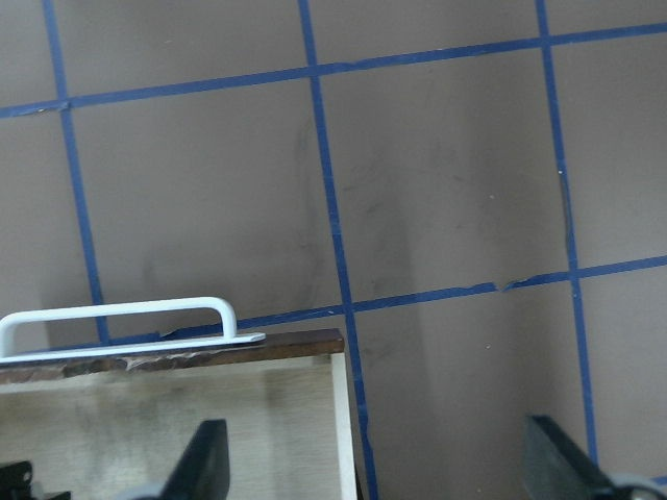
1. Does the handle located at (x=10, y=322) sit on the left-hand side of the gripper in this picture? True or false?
true
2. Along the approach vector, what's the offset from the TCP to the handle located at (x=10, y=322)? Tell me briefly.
Around 183 mm to go.
